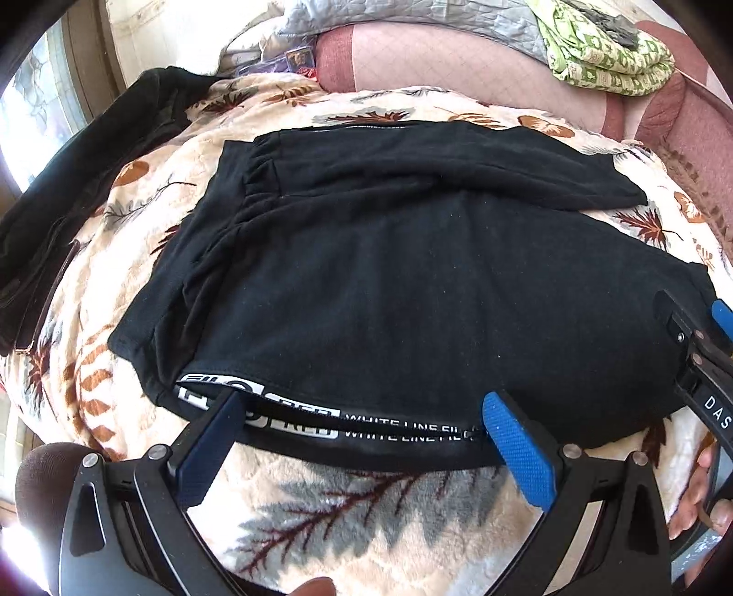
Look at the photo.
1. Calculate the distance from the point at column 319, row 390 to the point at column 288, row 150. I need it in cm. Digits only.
24.7
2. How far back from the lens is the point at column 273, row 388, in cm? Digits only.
11.2
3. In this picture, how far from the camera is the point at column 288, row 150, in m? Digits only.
0.251
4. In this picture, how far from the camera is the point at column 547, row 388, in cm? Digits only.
11.0
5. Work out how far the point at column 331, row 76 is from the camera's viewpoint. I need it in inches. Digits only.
18.4
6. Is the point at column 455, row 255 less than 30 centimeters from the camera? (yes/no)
Yes.
